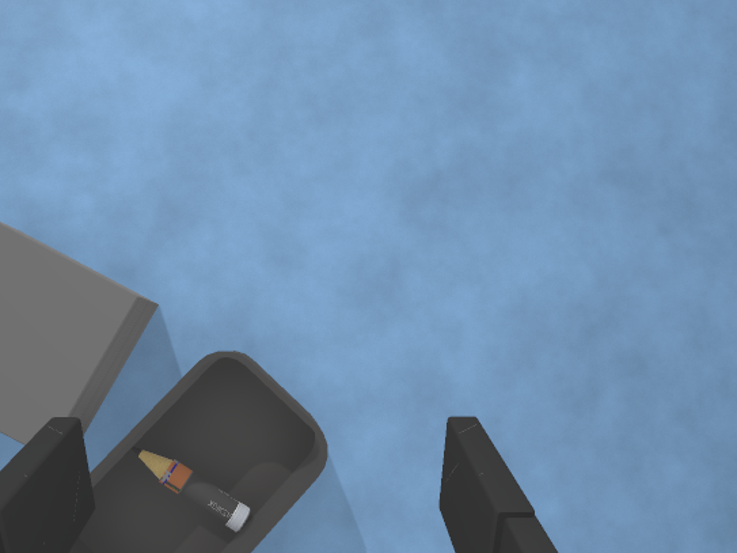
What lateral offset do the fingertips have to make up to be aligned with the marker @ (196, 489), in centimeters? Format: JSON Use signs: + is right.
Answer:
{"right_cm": -7.1}
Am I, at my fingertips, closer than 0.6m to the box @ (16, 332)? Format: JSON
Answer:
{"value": true}
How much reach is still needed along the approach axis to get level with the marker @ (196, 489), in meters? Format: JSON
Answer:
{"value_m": 0.192}
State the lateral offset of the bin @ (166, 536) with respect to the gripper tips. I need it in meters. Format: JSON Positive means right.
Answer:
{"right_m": -0.096}
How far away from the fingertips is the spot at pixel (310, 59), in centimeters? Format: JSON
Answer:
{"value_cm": 37.6}
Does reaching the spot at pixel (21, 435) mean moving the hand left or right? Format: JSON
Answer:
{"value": "left"}
